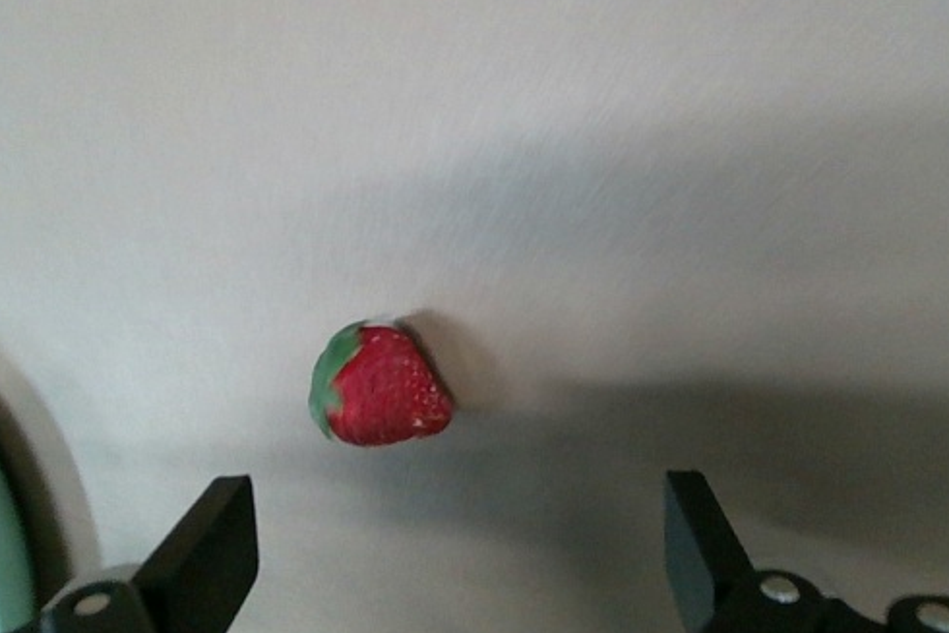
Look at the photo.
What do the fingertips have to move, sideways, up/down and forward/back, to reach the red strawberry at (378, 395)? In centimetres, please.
Roughly 2.4 cm left, 0.9 cm up and 3.7 cm forward.
